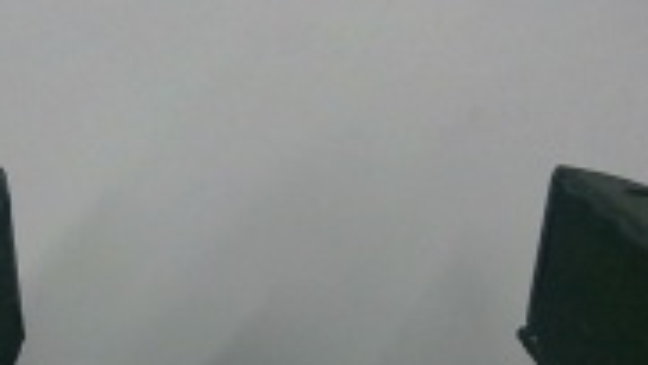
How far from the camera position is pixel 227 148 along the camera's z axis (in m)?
0.154

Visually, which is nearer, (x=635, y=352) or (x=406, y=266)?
(x=635, y=352)

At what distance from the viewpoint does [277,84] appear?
0.165 meters

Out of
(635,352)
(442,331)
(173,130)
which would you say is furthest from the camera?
(173,130)

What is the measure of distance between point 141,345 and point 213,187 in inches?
1.37

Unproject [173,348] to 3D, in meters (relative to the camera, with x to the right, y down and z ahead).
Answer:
(-0.026, 0.028, 0.128)

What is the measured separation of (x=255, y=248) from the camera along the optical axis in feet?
0.460

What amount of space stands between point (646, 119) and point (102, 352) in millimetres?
110

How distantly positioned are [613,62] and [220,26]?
3.23 inches

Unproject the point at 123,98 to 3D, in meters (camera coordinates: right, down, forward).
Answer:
(-0.043, -0.018, 0.163)

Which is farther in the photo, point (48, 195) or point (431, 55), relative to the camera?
point (431, 55)

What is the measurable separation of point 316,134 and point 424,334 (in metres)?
0.047

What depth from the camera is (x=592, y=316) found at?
0.315 feet

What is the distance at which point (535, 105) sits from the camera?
0.524 feet

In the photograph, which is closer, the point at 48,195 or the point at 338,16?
the point at 48,195

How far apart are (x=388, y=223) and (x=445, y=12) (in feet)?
0.188

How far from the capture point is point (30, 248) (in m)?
0.140

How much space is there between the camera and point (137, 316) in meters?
0.132

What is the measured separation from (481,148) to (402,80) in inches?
0.90

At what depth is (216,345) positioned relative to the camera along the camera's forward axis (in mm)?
128

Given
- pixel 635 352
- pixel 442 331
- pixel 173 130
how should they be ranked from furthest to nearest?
pixel 173 130, pixel 442 331, pixel 635 352

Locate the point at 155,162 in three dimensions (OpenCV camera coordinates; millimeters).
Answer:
(-34, -4, 152)

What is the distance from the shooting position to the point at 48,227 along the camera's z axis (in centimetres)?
14.3
